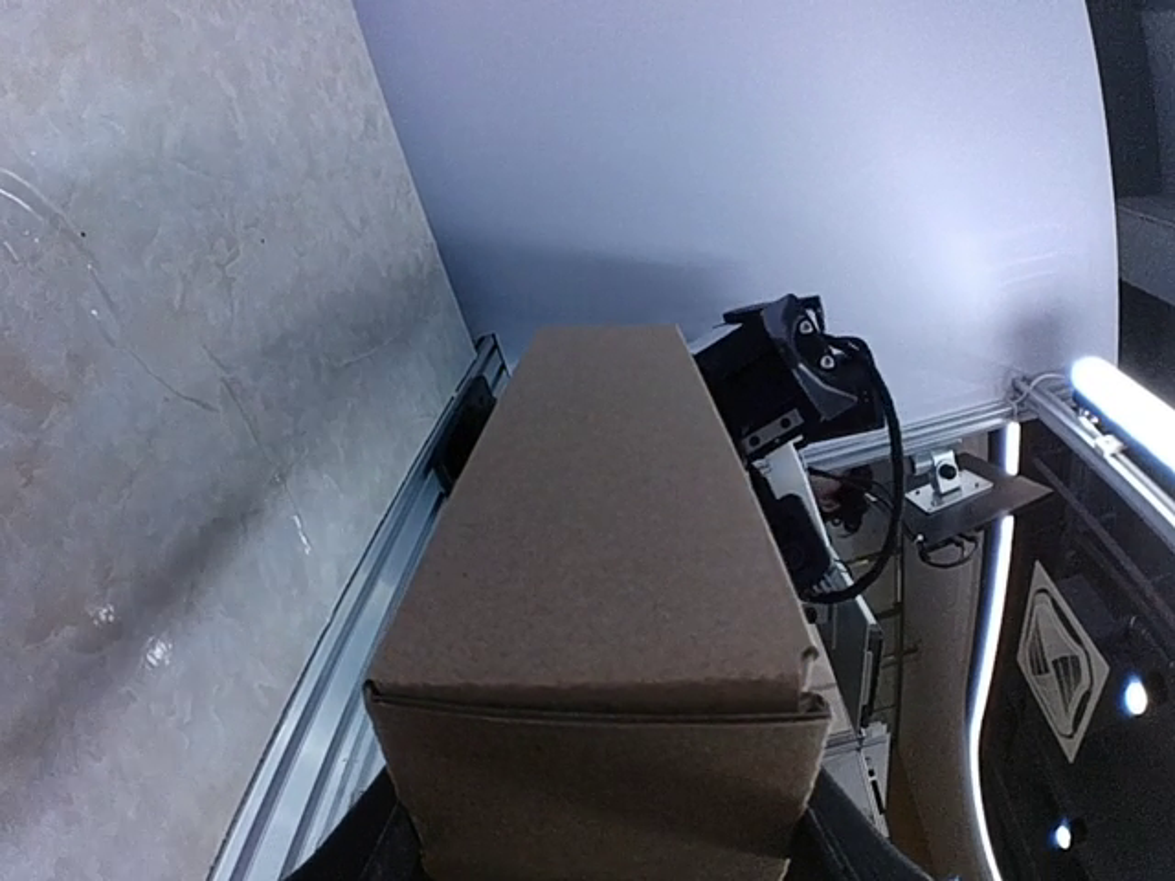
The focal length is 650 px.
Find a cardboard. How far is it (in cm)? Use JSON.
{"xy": [593, 707], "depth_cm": 6.2}
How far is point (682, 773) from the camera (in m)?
0.064
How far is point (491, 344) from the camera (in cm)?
81.4
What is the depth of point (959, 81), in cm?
63.3
